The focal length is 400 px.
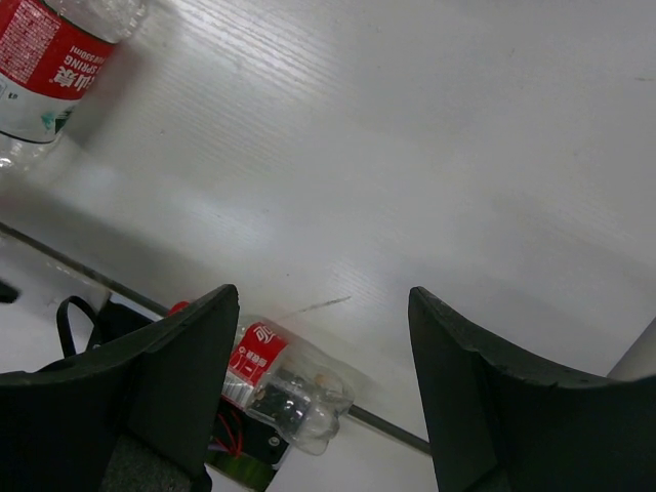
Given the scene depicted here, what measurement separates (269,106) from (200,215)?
103mm

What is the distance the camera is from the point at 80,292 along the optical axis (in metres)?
0.348

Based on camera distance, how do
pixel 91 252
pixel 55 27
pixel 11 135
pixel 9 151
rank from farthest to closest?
pixel 91 252 > pixel 9 151 > pixel 11 135 > pixel 55 27

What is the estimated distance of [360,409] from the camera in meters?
0.351

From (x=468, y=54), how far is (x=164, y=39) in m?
0.218

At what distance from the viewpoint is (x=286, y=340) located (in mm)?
325

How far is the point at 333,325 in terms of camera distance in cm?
33.4

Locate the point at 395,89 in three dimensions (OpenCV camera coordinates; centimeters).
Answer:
(4.1, -10.8, 28.3)

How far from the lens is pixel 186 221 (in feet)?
1.068

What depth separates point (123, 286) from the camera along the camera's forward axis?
34.7 cm

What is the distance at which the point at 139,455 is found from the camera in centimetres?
7.6

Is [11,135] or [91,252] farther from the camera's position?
[91,252]

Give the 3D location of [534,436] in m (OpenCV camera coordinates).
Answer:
(0.027, 0.027, 0.055)

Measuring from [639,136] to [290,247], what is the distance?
26.0 cm

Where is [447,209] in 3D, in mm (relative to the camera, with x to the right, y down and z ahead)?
(82, -25, 300)

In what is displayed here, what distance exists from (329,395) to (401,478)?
106mm

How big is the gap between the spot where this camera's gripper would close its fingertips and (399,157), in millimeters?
174

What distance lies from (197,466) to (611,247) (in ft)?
1.011

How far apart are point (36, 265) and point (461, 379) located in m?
0.390

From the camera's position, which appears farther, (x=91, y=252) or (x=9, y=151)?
(x=91, y=252)

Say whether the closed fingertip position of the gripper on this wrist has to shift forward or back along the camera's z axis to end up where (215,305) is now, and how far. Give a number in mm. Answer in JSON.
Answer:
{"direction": "back", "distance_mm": 28}

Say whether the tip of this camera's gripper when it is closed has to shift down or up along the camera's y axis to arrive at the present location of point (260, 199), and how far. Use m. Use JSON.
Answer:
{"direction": "up", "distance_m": 0.053}

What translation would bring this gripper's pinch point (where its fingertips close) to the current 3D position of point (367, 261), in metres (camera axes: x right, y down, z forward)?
(0.030, -0.004, 0.168)

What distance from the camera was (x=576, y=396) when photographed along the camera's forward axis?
45 millimetres

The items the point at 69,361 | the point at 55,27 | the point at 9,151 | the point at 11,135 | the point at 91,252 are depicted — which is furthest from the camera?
the point at 91,252

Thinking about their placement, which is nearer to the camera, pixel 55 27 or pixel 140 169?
pixel 55 27

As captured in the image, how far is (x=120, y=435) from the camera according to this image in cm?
6.9
